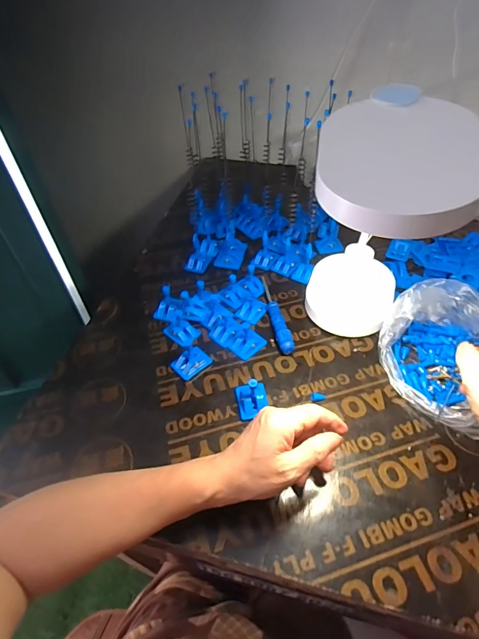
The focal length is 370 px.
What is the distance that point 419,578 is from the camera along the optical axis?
0.32 meters

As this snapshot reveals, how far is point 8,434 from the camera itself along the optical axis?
1.408ft

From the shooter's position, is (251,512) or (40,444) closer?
(251,512)

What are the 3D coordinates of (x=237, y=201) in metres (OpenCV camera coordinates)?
(-0.004, -0.217, 0.685)

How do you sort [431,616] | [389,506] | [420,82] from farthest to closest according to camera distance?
[420,82], [389,506], [431,616]

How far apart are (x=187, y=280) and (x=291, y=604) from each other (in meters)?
0.49

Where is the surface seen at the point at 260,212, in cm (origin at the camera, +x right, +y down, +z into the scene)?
(4.0, -20.0, 69.4)

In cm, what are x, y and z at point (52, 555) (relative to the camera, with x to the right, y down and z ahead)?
(-15.0, 19.0, 29.9)

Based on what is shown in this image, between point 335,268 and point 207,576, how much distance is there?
0.49 m

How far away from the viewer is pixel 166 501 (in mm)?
317

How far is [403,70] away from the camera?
777mm

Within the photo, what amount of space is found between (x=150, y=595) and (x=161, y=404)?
296 mm

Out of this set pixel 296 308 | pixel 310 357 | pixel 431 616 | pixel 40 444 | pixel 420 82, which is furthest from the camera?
pixel 420 82

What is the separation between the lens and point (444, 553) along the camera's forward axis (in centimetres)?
33.6

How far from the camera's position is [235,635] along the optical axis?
385 millimetres

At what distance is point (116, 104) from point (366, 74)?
0.53 meters

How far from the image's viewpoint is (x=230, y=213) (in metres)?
0.69

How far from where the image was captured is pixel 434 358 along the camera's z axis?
0.47m

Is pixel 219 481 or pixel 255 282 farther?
pixel 255 282

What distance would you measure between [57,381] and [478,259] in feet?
2.09

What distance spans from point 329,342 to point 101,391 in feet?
0.99

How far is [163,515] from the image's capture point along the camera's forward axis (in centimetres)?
31.8

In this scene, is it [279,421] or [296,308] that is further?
[296,308]
